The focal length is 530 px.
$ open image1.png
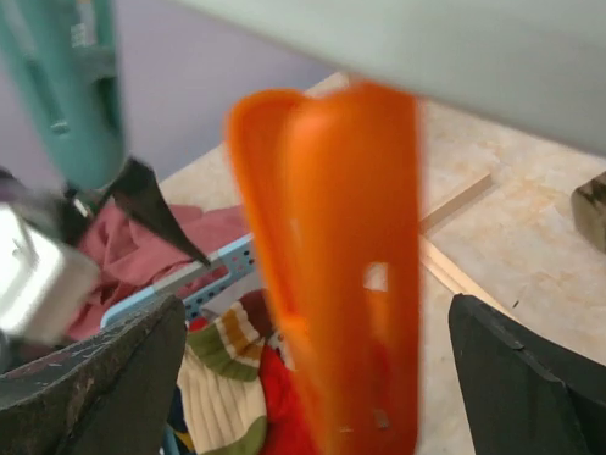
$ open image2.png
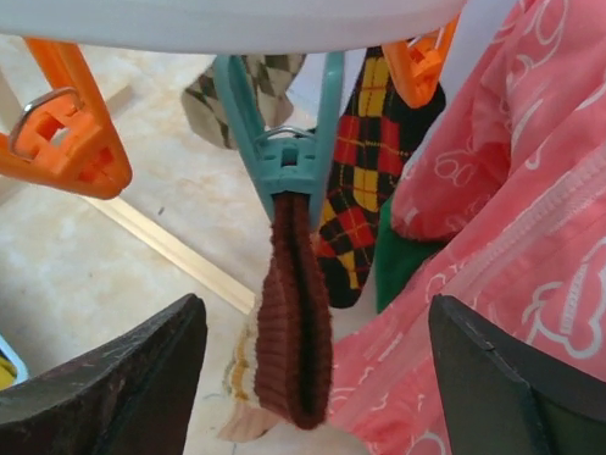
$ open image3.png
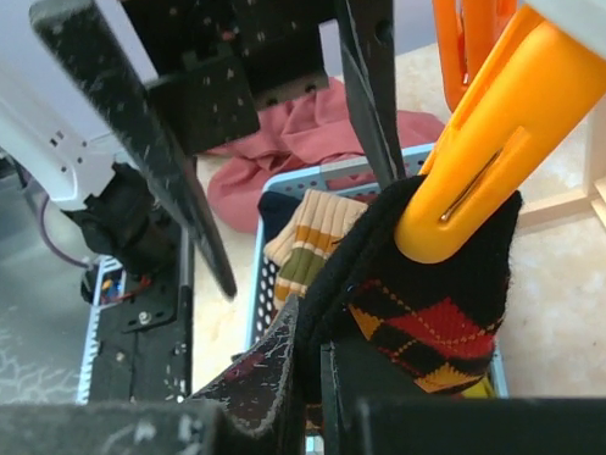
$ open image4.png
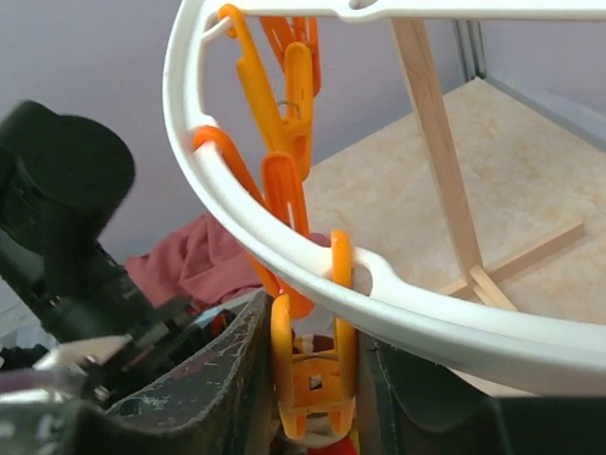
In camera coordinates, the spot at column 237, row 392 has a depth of 8.3 centimeters.
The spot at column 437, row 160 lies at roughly 45.2 centimeters from the camera.
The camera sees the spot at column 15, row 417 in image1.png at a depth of 7.0 centimeters.
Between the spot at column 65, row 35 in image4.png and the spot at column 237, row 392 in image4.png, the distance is 73.5 centimeters.
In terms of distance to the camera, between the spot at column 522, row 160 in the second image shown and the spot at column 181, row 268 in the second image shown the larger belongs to the spot at column 181, row 268 in the second image shown.
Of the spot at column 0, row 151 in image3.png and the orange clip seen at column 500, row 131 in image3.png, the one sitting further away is the spot at column 0, row 151 in image3.png.
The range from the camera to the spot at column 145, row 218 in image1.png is 31.7 centimeters.
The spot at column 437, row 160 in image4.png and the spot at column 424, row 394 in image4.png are 39.7 centimeters apart.
